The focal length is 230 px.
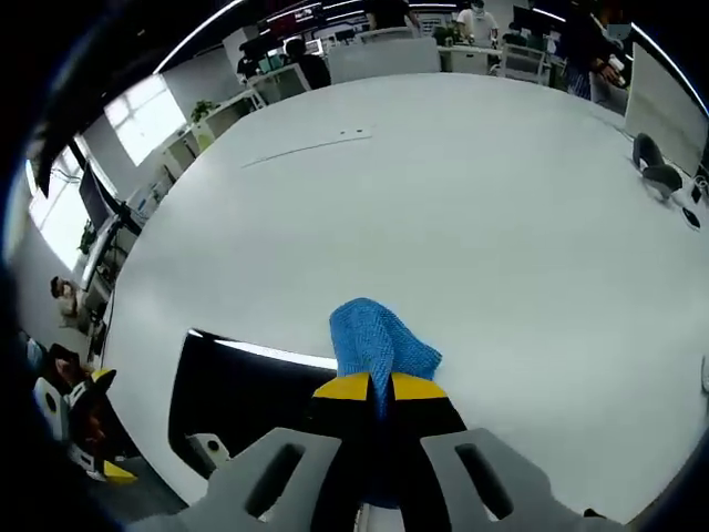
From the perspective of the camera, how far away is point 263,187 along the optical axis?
340mm

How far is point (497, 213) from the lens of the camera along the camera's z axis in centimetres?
21.2

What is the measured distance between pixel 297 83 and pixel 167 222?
175.9 centimetres

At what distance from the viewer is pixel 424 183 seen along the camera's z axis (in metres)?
0.26

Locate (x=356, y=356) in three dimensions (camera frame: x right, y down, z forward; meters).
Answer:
(-0.005, 0.043, 0.110)

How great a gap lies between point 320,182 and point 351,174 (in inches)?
1.76

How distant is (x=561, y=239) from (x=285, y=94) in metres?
2.17

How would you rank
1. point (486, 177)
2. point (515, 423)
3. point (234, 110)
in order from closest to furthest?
1. point (515, 423)
2. point (486, 177)
3. point (234, 110)

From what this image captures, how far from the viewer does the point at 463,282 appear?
0.596 feet

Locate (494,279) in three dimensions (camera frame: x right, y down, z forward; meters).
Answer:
(0.109, 0.008, 0.176)

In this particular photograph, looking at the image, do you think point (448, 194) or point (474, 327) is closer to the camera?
point (474, 327)

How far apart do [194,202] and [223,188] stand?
0.10 m

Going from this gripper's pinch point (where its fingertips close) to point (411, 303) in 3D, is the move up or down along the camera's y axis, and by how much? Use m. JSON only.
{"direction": "up", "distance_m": 0.029}

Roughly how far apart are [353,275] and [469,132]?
318 millimetres

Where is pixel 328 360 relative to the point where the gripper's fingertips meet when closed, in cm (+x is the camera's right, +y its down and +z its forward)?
(-3.9, 1.3, 3.7)

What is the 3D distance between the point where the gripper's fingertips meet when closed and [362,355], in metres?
0.03

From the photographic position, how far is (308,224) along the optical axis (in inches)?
10.23

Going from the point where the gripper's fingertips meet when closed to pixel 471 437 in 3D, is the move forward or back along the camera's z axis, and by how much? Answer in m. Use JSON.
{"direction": "back", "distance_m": 0.073}

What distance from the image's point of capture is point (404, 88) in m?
0.52

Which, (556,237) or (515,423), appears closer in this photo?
(515,423)

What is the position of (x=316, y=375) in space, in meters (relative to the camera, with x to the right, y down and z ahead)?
(-0.037, 0.079, 0.160)

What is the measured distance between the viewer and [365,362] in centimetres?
10.4

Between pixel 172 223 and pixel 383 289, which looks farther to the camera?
pixel 172 223

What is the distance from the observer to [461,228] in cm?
21.1

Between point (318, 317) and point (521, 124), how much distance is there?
0.49m

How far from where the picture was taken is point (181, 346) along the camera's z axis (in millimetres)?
206

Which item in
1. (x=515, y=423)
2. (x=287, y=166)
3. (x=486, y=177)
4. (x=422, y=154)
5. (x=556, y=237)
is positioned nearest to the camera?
(x=515, y=423)
